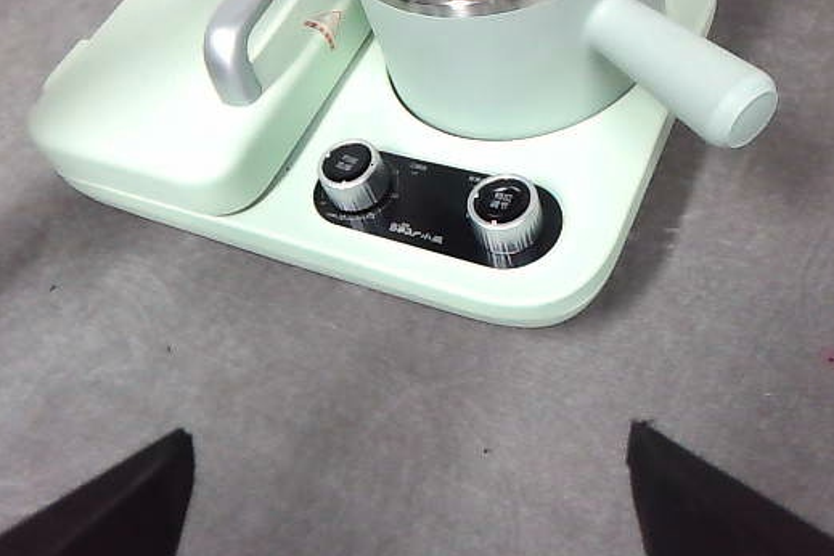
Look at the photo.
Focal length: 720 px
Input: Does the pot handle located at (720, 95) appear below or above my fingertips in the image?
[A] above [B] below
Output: A
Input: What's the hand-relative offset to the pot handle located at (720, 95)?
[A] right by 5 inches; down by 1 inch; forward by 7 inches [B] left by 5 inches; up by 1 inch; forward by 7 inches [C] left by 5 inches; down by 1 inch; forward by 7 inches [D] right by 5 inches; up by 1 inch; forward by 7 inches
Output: D
